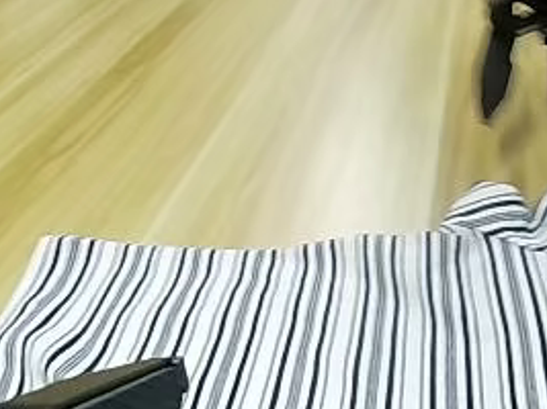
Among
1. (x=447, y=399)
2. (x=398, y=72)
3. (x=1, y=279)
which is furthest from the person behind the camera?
(x=398, y=72)

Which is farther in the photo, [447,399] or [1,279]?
[1,279]

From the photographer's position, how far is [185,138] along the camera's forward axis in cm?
48.7

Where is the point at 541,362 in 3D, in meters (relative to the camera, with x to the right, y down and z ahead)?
(0.116, 0.067, 0.249)

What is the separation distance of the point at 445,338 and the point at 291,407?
3.07 inches

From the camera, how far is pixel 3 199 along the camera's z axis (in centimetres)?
44.9

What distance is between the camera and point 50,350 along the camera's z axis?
1.040ft

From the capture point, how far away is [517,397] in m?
0.236

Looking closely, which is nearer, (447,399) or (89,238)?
(447,399)

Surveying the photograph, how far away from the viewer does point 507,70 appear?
40.9 centimetres

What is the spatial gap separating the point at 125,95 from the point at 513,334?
1.283ft

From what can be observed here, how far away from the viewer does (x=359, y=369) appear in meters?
0.269

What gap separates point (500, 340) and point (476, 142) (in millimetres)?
199

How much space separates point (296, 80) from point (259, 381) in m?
0.327

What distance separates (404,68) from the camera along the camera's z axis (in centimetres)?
54.5

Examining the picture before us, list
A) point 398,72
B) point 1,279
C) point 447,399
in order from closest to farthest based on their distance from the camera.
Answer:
1. point 447,399
2. point 1,279
3. point 398,72

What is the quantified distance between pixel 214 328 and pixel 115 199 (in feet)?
0.493

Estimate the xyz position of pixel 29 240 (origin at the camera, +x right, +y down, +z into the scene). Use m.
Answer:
(-0.139, 0.025, 0.408)

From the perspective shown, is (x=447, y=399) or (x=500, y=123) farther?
(x=500, y=123)

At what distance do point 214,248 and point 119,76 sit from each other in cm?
27.1

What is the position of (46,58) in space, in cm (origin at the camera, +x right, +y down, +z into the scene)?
(-19.1, -12.0, 64.4)

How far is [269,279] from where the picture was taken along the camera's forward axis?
0.337 meters

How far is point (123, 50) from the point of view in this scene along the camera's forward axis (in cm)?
64.5
